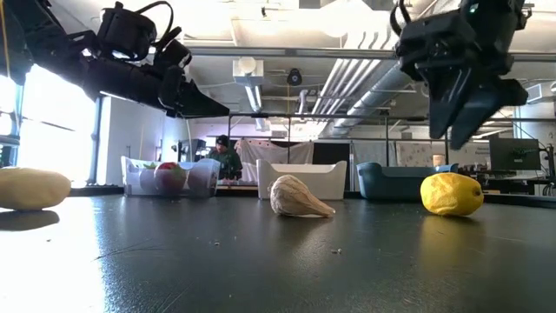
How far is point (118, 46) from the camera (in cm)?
43.4
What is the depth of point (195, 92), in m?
0.45
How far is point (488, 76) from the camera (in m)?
0.31
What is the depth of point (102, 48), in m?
0.44
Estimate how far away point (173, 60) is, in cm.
44.1
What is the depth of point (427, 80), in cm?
30.2
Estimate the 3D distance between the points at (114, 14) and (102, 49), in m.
0.06
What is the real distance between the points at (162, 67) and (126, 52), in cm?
6.2
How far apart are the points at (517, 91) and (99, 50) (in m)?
0.56
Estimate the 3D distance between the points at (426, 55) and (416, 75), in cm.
4.4
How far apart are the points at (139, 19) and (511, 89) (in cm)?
51.7
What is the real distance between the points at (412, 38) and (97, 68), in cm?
41.6
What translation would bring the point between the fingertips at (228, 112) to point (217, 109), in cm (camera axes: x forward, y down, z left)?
-1.8, -0.3, 1.4
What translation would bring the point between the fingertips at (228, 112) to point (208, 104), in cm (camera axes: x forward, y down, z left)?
-2.7, -0.9, 2.8
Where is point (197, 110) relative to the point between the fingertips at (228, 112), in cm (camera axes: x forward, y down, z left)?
-3.5, 0.3, 4.3
